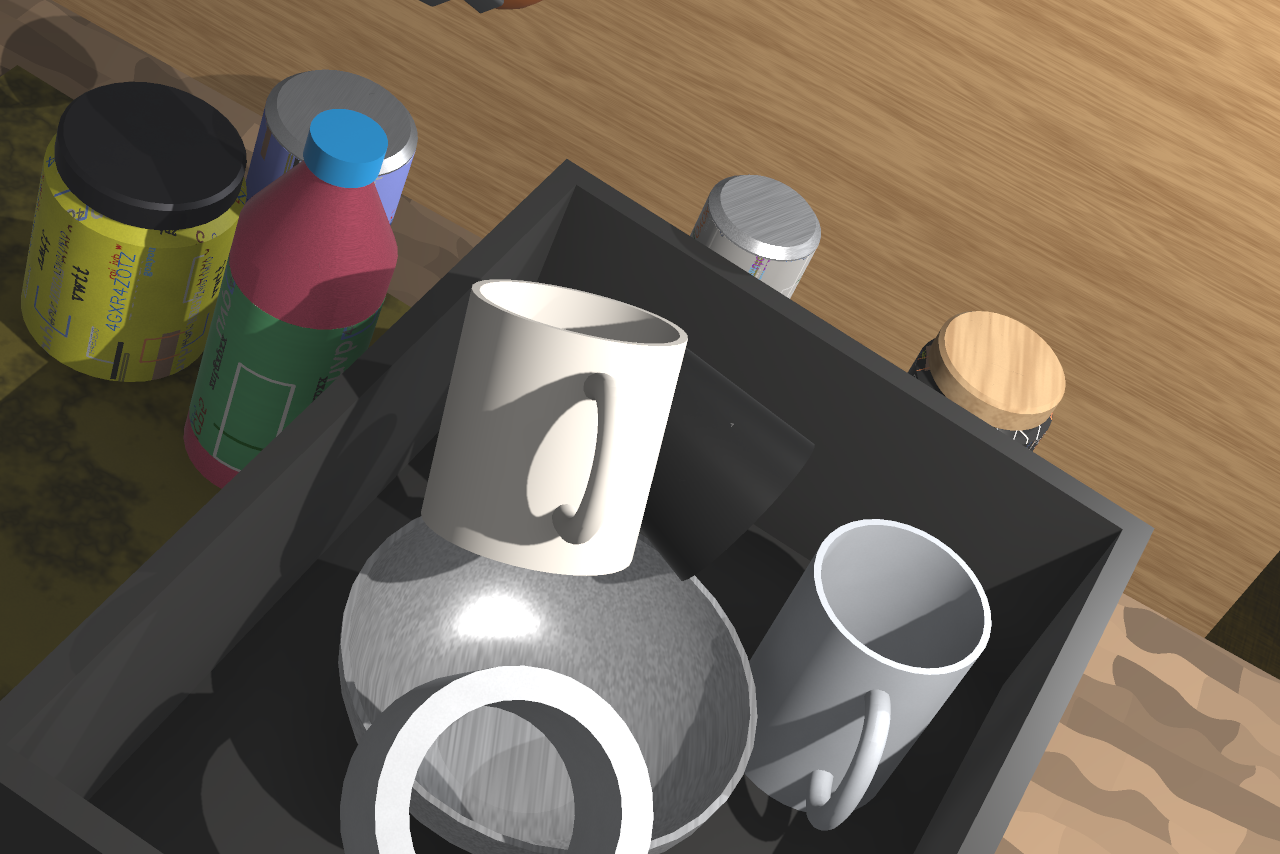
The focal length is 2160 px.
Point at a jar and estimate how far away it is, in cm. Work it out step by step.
Location: (132, 231)
Endpoints: (90, 375), (170, 87)
Size in the image = √((170 − 90)² + (375 − 87)²) = 299 px
Physical size ≈ 12.8 cm
Depth = focal length × physical size / size in the image = 2160 × 12.8 / 299 = 92.5 cm
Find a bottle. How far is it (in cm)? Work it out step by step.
Location: (294, 295)
Endpoints: (222, 282), (376, 323)
Size in the image = √((376 − 222)² + (323 − 282)²) = 159 px
Physical size ≈ 6.3 cm
Depth = focal length × physical size / size in the image = 2160 × 6.3 / 159 = 85.6 cm
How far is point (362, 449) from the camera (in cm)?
87.1
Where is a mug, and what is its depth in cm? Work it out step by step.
Location: (851, 684)
Endpoints: (760, 788), (942, 543)
Size in the image = √((942 − 760)² + (788 − 543)²) = 305 px
Physical size ≈ 12.8 cm
Depth = focal length × physical size / size in the image = 2160 × 12.8 / 305 = 90.6 cm
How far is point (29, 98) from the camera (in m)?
1.040
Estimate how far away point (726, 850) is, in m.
0.880
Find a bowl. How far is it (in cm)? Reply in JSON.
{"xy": [569, 630], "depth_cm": 91.2}
